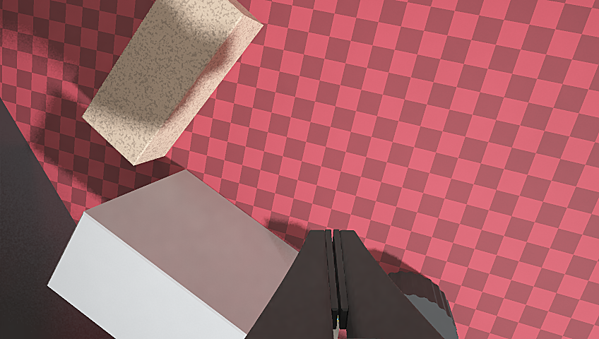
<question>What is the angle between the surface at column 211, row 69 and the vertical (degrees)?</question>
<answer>~0°</answer>
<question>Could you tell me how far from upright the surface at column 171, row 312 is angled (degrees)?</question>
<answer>~90°</answer>
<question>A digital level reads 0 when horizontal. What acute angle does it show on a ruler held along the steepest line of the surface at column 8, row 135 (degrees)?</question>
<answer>~90°</answer>
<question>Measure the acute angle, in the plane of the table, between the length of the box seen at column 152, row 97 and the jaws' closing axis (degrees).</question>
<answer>~49°</answer>
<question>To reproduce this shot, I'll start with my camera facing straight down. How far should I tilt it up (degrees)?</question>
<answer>~17°</answer>
